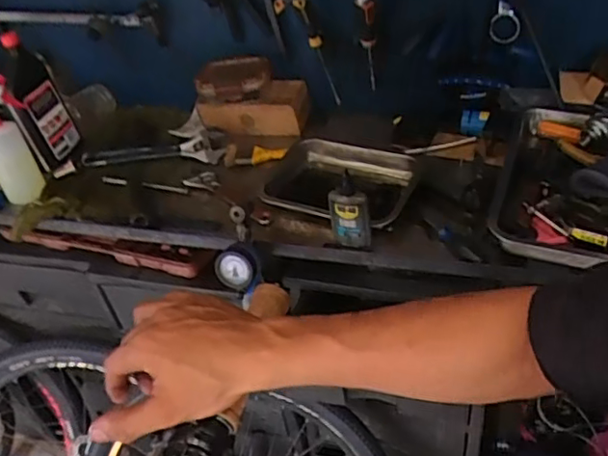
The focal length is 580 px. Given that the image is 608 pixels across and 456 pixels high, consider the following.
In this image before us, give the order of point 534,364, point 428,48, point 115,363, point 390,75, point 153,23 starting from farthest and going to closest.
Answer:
point 153,23 → point 390,75 → point 428,48 → point 115,363 → point 534,364

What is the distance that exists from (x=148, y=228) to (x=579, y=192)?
673 millimetres

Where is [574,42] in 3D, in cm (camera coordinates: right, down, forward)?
(47.1, -32.2, 97.4)

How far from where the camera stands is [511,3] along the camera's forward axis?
2.999 feet

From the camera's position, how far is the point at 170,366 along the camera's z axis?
445mm

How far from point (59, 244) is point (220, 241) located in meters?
0.385

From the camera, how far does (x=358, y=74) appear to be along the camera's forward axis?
1137 mm

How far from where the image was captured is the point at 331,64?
3.768 feet

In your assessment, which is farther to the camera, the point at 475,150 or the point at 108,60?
the point at 108,60

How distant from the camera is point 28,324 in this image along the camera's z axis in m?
1.349

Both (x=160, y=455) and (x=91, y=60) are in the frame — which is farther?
(x=91, y=60)

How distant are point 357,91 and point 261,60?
8.06 inches

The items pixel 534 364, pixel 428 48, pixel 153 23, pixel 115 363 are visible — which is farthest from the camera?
pixel 153 23

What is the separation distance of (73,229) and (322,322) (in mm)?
715

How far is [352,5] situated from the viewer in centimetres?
98.2

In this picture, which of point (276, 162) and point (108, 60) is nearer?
point (276, 162)

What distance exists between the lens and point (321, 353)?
44.5 centimetres

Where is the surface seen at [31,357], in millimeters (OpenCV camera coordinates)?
(-545, 259, 1226)

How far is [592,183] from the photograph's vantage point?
0.776m

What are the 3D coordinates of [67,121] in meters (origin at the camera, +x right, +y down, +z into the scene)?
(-0.475, -0.215, 1.218)

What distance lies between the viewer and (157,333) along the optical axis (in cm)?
45.5

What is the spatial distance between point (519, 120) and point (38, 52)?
1.040 metres

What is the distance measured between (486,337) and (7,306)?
47.13 inches
